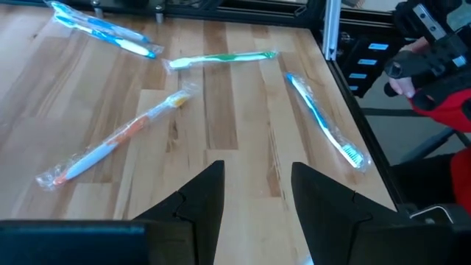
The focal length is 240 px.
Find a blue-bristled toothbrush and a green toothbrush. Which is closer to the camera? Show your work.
Blue-bristled toothbrush: at (352, 154), depth ≈ 30.0 cm
Green toothbrush: at (180, 63), depth ≈ 37.3 cm
Compare the depths: 30.0 < 37.3
Closer: blue-bristled toothbrush
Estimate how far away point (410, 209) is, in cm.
27.1
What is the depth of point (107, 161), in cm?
26.8
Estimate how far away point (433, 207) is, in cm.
23.3
